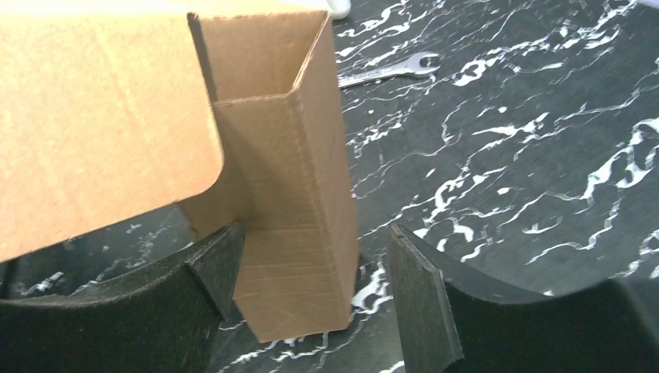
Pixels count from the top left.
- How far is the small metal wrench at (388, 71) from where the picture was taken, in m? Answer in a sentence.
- From where the picture was taken, the small metal wrench at (388, 71) is about 0.380 m away.
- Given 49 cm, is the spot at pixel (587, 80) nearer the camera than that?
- Yes
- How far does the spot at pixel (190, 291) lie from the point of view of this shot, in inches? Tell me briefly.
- The spot at pixel (190, 291) sits 3.7 in from the camera.
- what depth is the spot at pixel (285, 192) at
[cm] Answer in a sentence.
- In this image, the depth of the spot at pixel (285, 192) is roughly 13.7 cm.
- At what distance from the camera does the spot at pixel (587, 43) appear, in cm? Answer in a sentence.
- Along the camera's viewing axis, the spot at pixel (587, 43) is 32.9 cm out.
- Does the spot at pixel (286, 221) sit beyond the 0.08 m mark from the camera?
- Yes
